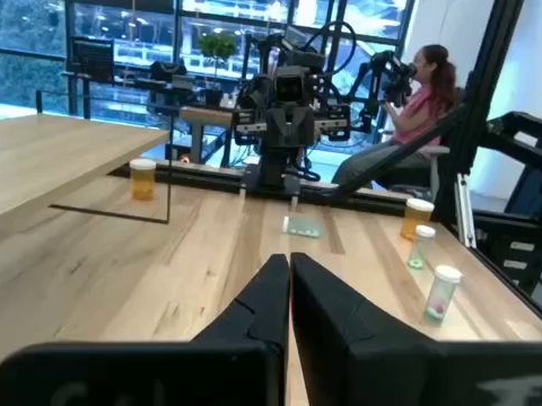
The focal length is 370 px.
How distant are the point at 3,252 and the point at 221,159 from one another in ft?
8.54

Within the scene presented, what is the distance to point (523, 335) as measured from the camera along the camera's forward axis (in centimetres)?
43.1

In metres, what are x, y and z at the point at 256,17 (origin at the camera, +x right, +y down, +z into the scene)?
(-0.159, -2.041, 4.015)

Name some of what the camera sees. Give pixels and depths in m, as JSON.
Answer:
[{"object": "table", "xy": [160, 288], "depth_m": 0.410}]

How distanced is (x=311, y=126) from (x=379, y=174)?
0.832 feet

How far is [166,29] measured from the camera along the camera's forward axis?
156.06 inches

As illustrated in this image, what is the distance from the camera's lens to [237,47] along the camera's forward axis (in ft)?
6.92

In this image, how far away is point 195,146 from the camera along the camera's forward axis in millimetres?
2042

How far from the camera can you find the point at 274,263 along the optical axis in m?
0.10

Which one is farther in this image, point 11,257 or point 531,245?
point 531,245

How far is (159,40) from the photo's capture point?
399.2 centimetres

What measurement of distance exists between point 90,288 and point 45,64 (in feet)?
15.11

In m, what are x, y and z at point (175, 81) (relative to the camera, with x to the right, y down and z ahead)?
(-1.034, -1.312, 3.914)

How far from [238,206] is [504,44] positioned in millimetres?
555

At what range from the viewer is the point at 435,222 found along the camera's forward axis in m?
0.77

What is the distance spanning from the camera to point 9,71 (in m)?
3.99

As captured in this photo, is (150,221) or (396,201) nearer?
(150,221)

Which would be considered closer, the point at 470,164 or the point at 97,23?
the point at 470,164
